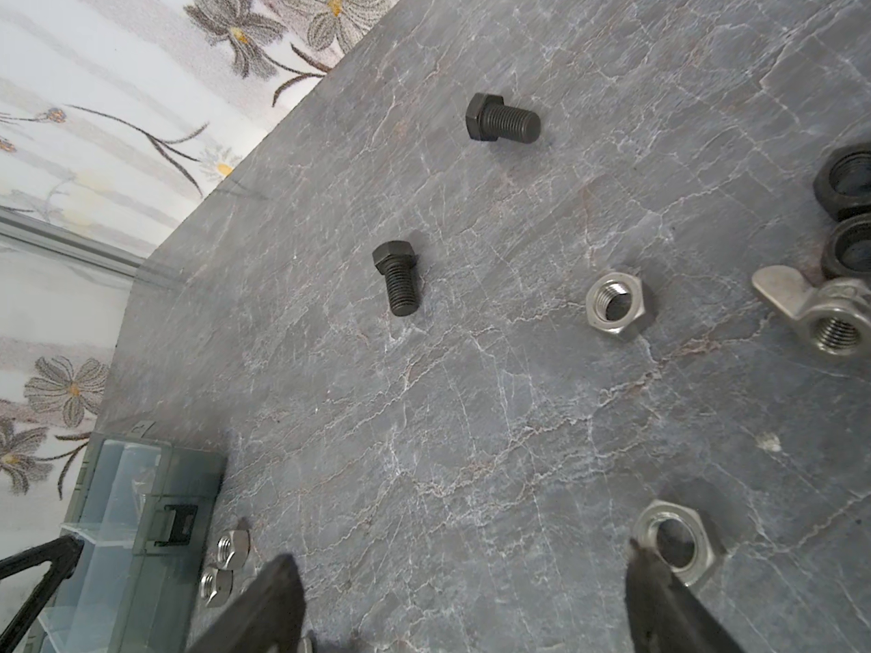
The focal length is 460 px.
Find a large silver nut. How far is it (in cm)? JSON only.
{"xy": [615, 297], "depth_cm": 19.3}
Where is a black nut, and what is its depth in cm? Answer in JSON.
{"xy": [861, 180], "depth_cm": 14.7}
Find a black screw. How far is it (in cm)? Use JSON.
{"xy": [396, 260], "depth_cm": 28.0}
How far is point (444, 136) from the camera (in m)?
0.312
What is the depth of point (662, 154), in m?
0.203
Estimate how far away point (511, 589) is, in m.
0.192
